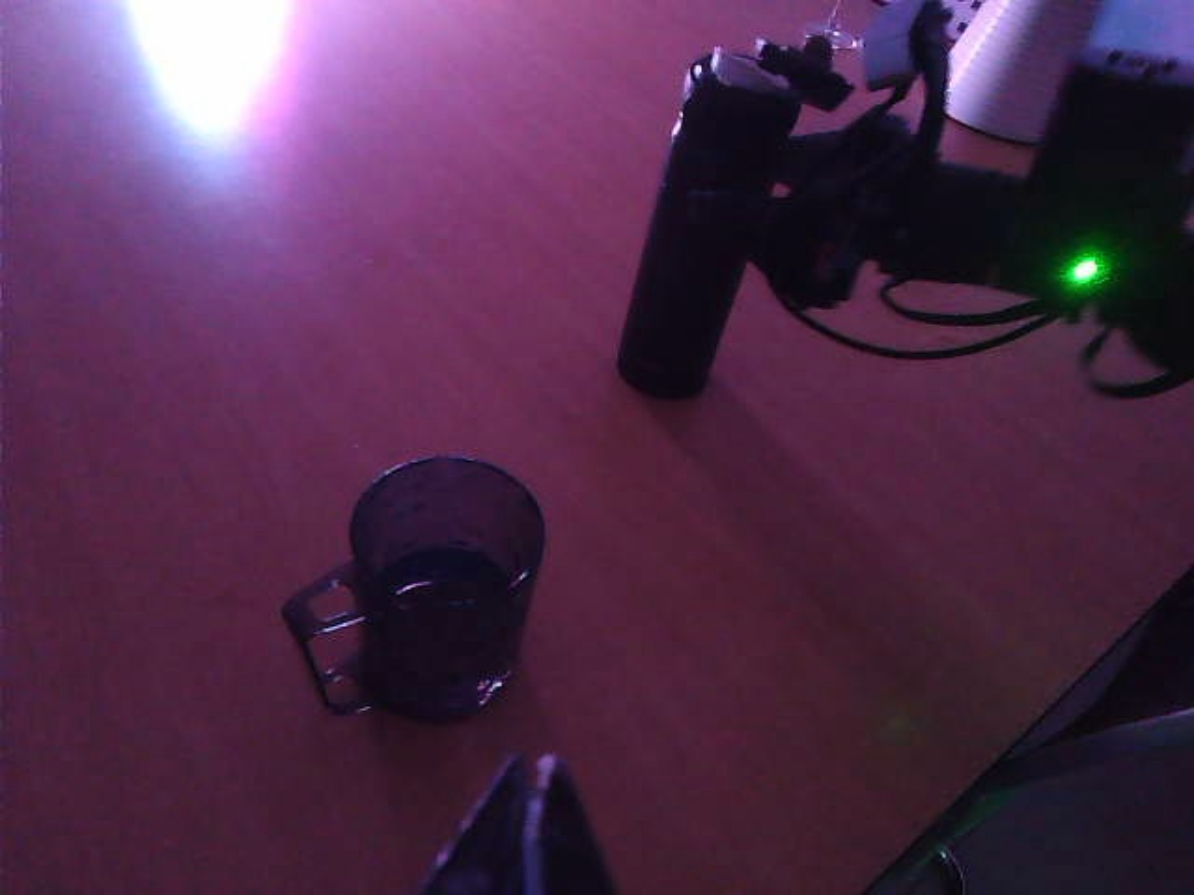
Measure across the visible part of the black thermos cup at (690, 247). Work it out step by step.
Physical size ≈ 21.0 cm
Edges: (643, 390), (754, 60)
Size in the image = sqrt((754 - 643)^2 + (390 - 60)^2) = 348 px
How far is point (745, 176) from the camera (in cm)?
46.0
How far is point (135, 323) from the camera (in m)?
0.53
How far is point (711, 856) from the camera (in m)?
0.37
